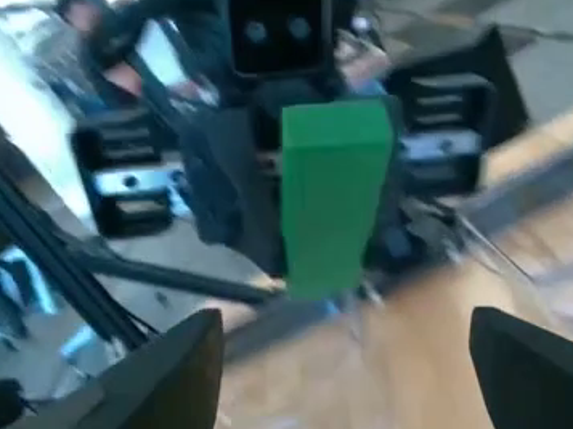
Measure the gap from the fingertips to the green block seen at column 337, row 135. I need it in cm. Leave out the unit. 6.6
